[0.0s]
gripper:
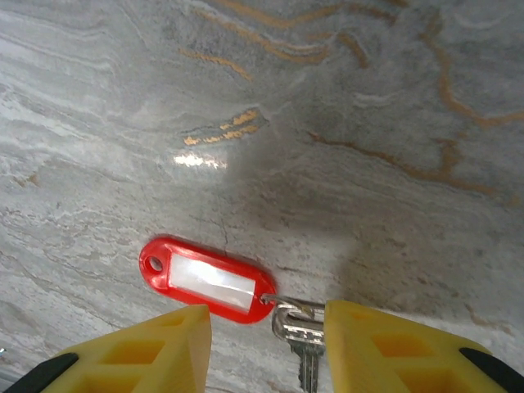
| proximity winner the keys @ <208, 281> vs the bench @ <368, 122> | The bench |
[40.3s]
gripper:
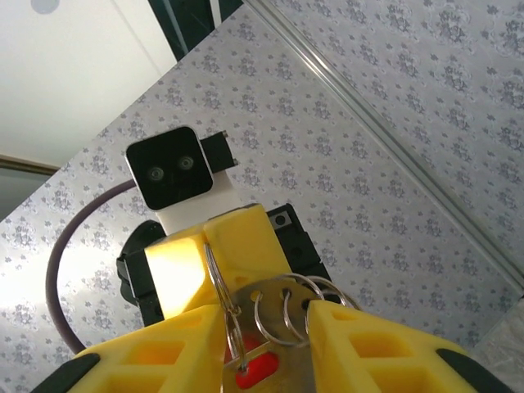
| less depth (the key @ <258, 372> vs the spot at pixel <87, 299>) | The key @ <258, 372> |
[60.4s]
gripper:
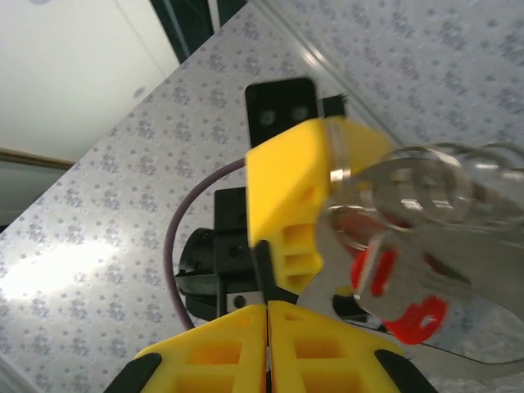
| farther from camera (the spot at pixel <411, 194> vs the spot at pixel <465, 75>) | The spot at pixel <465, 75> |
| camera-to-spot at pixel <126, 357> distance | 74.3 cm |
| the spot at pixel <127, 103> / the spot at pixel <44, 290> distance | 254.1 cm |
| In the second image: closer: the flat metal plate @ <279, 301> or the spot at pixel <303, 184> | The flat metal plate @ <279, 301> |
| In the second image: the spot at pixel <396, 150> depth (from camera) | 74.7 cm |
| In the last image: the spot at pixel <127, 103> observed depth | 291.4 cm |
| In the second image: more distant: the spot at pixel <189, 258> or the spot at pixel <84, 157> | The spot at pixel <84, 157> |
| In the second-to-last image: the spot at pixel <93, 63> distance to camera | 215.9 cm |
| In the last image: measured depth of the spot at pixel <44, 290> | 73.3 cm |
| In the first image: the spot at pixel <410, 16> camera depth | 5.8 cm |
